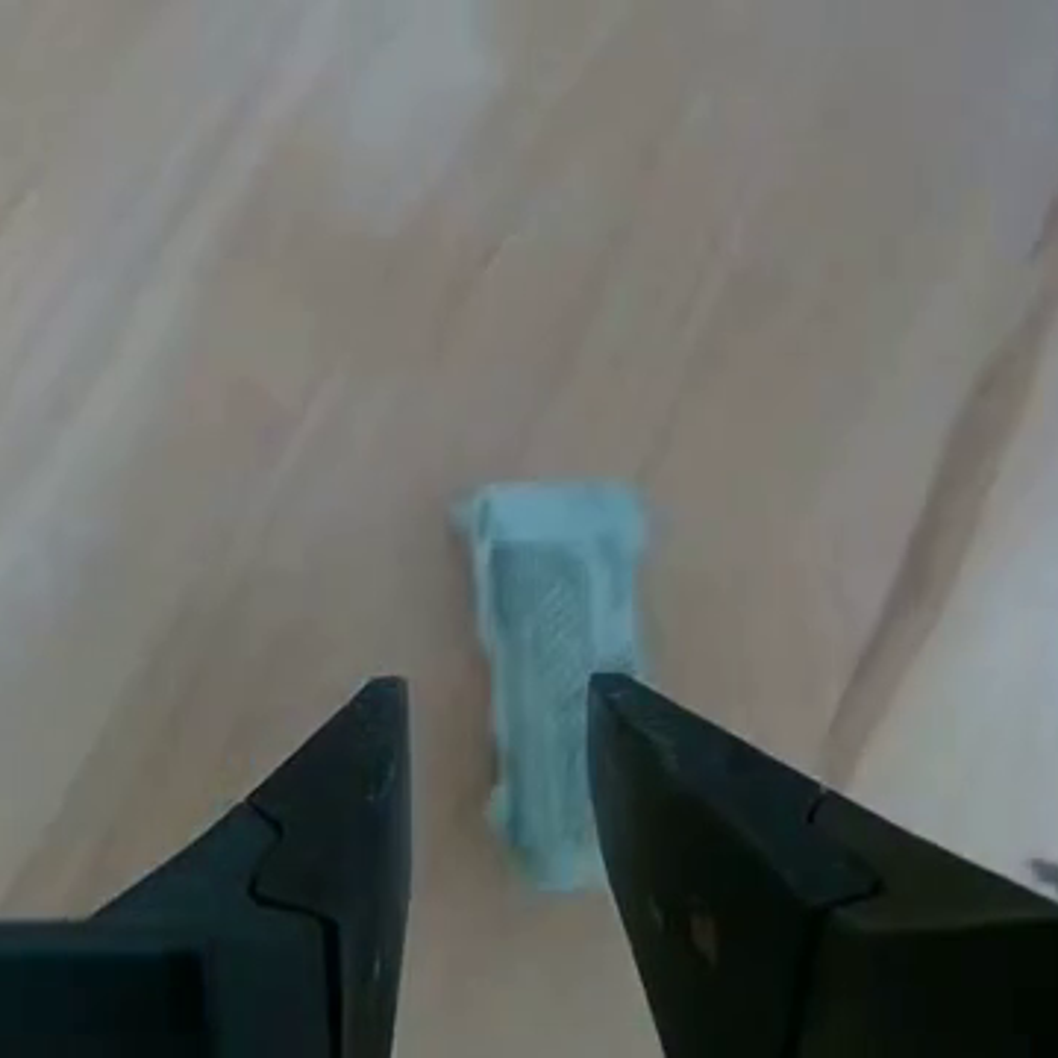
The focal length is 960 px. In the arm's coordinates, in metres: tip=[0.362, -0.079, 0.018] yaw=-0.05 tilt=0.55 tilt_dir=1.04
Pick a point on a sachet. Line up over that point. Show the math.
Sachet: at (559, 630)
Going straight down, the gripper lands at: (435, 698)
Error right in the image ≈ 0.017 m
Error up in the image ≈ 0.010 m
Image right, in the arm's axes = (cos(yaw), sin(yaw)) = (cos(-0.05), sin(-0.05)) = (0.999, -0.050)
Image up, in the arm's axes = (-sin(yaw), cos(yaw)) = (0.050, 0.999)
Move = error right * image right + error up * image up = 0.017 * (0.999, -0.050) + 0.010 * (0.050, 0.999) = (0.017, 0.009) m
New position = tip + move = (0.362, -0.079) + (0.017, 0.009) = (0.379, -0.070) m
Distance to move = sqrt(0.017^2 + 0.009^2) = 0.019 m
Lined up before the move (within 0.02 m)? 0.019 < 0.02, so yes
